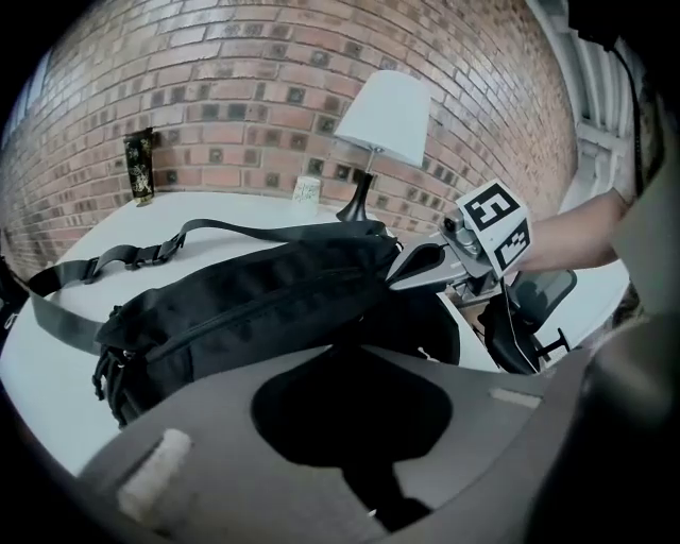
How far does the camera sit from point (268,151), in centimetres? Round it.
Roughly 35 centimetres.
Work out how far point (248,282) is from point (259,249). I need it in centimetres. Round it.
The distance is about 13 centimetres.
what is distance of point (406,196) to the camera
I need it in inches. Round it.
Maybe 21 inches.
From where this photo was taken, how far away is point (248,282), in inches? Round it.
Depth: 5 inches.
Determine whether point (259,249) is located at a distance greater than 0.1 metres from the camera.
Yes.
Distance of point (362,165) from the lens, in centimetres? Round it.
Depth: 44 centimetres.
